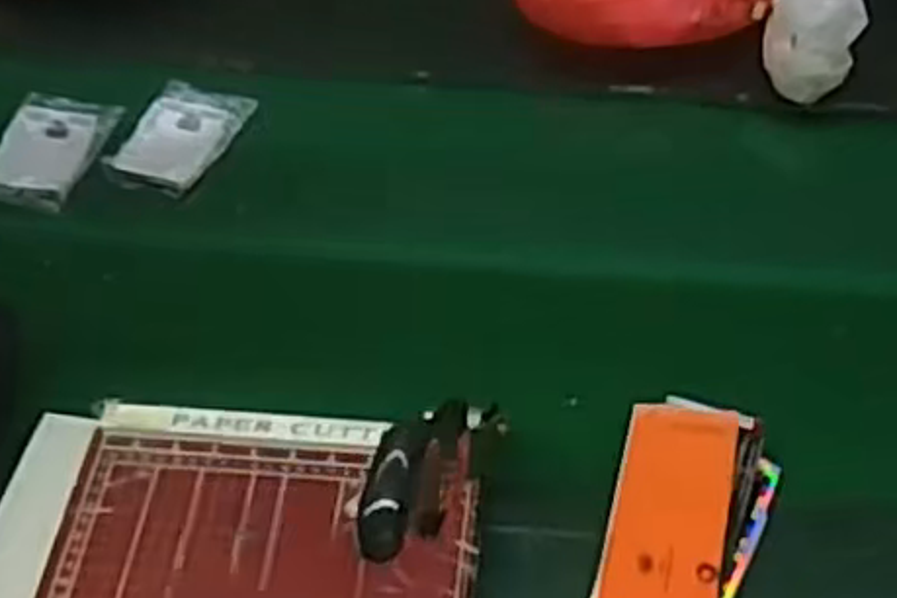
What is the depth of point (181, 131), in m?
1.00
